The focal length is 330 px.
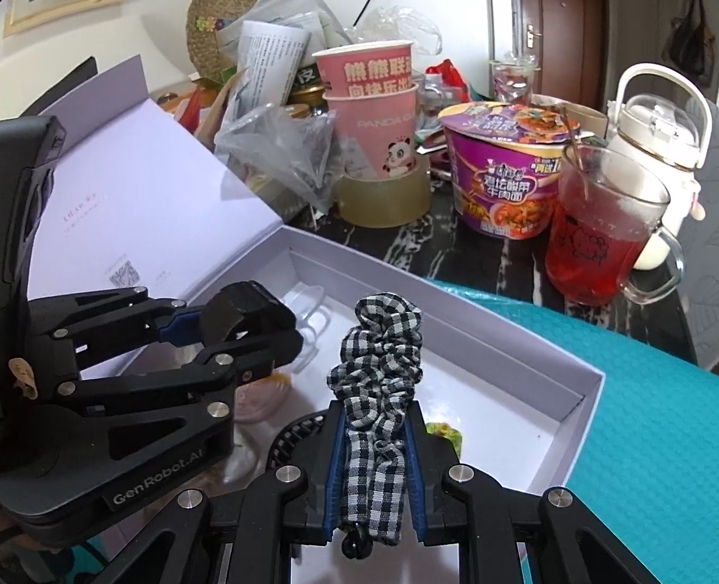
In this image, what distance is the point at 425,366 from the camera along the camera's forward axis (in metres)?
0.19

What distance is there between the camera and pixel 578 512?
0.162ft

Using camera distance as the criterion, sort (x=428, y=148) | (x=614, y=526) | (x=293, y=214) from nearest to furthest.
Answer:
(x=614, y=526), (x=293, y=214), (x=428, y=148)

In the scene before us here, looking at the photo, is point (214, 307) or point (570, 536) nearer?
point (570, 536)

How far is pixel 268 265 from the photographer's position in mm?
230

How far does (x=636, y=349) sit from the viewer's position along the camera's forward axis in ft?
0.54

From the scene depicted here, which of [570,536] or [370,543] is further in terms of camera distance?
[370,543]

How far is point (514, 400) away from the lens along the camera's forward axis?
16.5 centimetres

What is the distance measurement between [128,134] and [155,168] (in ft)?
0.22

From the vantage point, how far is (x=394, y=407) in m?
0.10

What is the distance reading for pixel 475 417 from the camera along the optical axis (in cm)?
16.4

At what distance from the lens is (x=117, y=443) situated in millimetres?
66

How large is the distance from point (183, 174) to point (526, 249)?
299 mm

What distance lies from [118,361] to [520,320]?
0.27 m

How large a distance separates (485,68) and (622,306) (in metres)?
0.67

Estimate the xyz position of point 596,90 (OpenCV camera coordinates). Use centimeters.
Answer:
(234.8, -215.5, 220.6)

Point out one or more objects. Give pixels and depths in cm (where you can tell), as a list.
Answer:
- checked scrunchie [378, 413]: 10.4 cm
- teal mat [647, 439]

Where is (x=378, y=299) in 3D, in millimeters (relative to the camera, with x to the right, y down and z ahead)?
(8, 3, 127)
